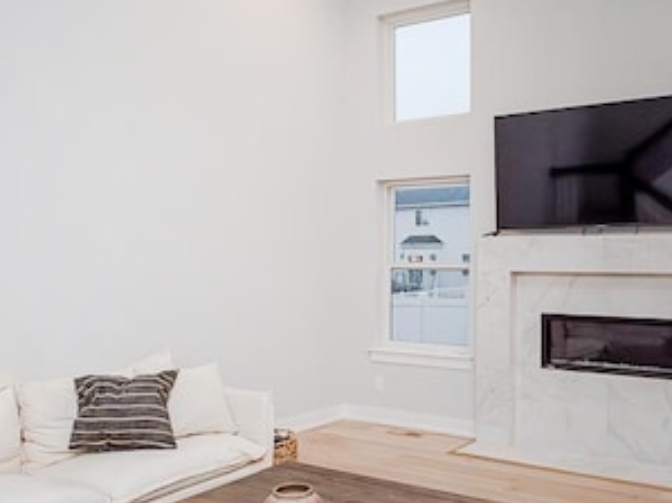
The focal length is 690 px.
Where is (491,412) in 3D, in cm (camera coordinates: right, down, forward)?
(112, 115, 484)

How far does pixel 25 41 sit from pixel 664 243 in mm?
3846

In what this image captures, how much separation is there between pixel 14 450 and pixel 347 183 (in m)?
3.35

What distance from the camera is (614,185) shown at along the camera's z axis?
172 inches

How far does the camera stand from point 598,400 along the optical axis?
14.5 ft

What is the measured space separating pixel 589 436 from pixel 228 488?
105 inches

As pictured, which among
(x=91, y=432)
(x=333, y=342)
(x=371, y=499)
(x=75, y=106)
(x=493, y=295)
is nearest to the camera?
(x=371, y=499)

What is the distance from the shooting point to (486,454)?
15.1ft

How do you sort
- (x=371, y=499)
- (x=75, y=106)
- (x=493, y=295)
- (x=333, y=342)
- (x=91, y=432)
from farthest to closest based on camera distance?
1. (x=333, y=342)
2. (x=493, y=295)
3. (x=75, y=106)
4. (x=91, y=432)
5. (x=371, y=499)

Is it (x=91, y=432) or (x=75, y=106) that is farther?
(x=75, y=106)

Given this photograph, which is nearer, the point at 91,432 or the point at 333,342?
the point at 91,432

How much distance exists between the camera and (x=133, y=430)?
3.49m

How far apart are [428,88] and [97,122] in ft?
8.51

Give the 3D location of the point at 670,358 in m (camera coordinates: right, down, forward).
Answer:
(2.16, 0.69, 4.23)

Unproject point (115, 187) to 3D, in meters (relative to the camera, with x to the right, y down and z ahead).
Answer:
(-1.28, -0.37, 4.27)

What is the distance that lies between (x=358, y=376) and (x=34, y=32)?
338cm

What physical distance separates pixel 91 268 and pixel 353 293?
89.6 inches

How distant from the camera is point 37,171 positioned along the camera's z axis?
3.91 metres

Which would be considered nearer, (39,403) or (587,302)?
(39,403)

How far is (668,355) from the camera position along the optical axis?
13.9 ft

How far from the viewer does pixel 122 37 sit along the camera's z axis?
4.34m

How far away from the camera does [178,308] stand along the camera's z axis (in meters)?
4.59

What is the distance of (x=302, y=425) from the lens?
5439 mm
